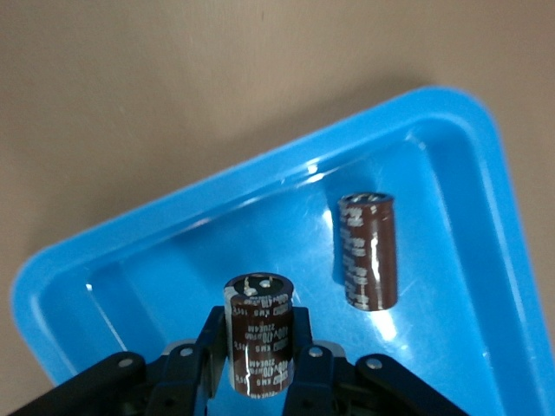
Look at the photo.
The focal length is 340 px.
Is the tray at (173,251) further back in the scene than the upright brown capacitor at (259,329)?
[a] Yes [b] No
[a] Yes

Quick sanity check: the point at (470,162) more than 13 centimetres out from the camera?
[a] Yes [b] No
[a] Yes

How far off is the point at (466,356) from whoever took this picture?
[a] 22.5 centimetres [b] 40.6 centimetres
[a] 22.5 centimetres

